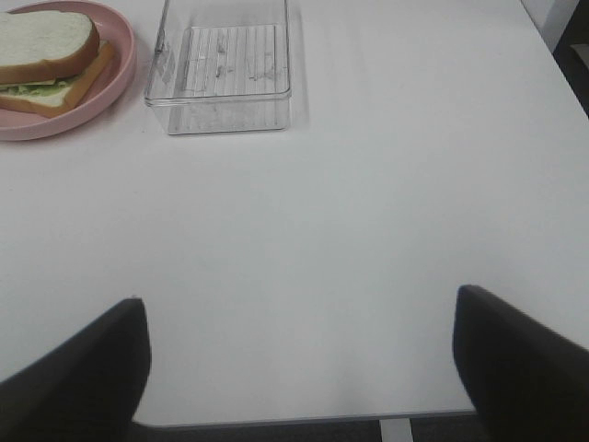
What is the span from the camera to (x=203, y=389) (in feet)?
1.02

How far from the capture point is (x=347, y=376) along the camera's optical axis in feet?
1.03

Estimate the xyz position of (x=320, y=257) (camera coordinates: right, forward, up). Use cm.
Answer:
(2.0, 36.2, -4.2)

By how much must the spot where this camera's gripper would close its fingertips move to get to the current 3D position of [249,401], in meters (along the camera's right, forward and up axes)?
(-0.030, 0.187, -0.099)

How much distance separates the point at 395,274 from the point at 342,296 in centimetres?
4.4

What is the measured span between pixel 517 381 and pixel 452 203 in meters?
0.31

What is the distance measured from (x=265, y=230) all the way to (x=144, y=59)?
0.879ft

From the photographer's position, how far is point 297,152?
1.392 ft

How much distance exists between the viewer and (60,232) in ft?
1.26

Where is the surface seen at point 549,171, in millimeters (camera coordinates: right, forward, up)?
(219, 399, 28)

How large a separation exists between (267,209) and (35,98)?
253 mm

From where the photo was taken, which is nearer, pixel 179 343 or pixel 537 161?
pixel 179 343

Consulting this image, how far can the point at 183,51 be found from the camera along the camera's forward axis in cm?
51.9

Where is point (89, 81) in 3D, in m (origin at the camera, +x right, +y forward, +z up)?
(-0.210, 0.476, 0.126)

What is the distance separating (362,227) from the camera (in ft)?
1.23

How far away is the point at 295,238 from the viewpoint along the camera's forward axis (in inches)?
14.70

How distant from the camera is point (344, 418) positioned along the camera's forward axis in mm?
301

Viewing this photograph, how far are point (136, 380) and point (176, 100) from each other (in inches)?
12.85

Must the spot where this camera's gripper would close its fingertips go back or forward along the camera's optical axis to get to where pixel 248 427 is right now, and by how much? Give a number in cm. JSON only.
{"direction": "forward", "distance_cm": 17.9}

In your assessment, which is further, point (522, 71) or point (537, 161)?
point (522, 71)

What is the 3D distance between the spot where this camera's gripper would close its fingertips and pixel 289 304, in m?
0.23

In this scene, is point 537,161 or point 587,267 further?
point 537,161

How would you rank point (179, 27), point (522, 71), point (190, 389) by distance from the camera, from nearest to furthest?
1. point (190, 389)
2. point (522, 71)
3. point (179, 27)

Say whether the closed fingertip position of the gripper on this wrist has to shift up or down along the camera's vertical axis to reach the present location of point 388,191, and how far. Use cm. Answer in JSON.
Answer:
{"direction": "up", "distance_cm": 4.3}

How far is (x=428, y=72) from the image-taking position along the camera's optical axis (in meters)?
0.48

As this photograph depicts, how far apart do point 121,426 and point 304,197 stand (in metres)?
0.30

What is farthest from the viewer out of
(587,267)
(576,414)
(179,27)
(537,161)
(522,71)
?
(179,27)
